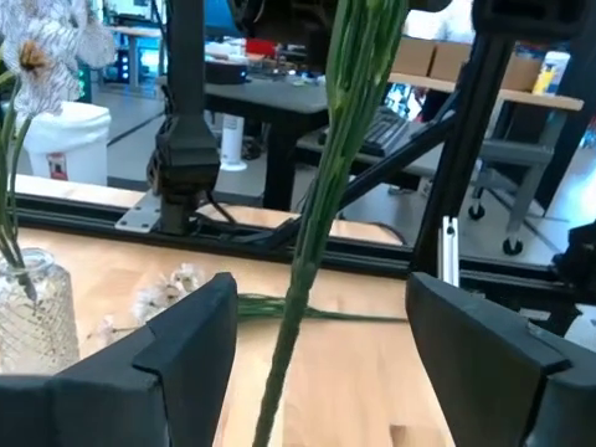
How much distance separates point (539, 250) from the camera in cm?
269.6

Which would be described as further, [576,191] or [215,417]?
[576,191]

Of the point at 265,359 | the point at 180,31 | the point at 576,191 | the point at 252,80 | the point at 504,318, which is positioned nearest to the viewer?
the point at 504,318

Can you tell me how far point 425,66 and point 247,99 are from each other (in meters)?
1.767

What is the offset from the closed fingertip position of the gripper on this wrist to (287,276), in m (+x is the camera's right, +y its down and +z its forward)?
(-0.022, 0.053, 0.448)

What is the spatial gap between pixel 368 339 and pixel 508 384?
0.410 metres

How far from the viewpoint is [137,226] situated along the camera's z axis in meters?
0.575

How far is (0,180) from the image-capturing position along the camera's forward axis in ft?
0.726

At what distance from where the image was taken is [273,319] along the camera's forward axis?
0.467m

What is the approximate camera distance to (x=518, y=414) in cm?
6.4

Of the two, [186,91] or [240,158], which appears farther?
[240,158]

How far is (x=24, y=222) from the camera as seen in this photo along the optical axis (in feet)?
1.870

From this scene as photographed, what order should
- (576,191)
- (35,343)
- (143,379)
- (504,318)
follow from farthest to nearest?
1. (576,191)
2. (35,343)
3. (504,318)
4. (143,379)

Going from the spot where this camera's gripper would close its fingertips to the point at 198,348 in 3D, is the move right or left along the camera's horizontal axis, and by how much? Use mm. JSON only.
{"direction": "left", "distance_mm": 25}

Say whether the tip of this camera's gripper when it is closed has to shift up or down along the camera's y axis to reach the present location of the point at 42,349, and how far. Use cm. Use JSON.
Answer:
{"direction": "down", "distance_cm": 7.4}

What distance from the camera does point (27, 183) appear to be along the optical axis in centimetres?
70.3

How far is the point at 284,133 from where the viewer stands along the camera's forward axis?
983 mm

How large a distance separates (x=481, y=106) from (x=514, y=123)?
2.583m

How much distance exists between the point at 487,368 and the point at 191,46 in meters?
0.499

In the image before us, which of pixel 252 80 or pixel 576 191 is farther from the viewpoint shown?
pixel 576 191

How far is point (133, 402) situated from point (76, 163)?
241.0 cm

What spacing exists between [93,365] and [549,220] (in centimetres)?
374.9

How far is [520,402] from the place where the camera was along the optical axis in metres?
0.063

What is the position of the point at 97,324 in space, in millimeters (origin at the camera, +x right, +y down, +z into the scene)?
(-212, 107, 416)

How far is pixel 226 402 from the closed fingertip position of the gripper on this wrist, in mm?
289

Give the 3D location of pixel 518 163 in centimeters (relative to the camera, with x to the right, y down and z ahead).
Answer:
(142.0, -38.8, 263.1)

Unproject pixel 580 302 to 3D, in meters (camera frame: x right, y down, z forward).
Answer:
(0.410, 0.115, 0.592)
